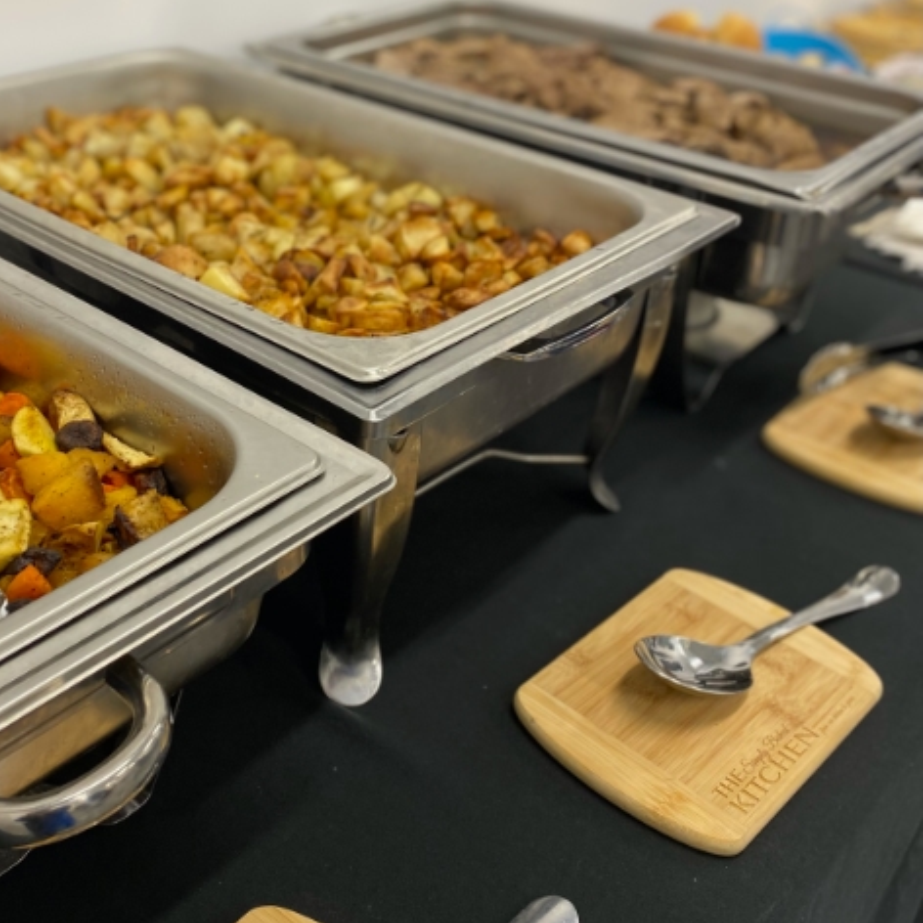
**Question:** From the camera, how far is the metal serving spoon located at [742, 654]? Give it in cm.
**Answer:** 88.3 centimetres

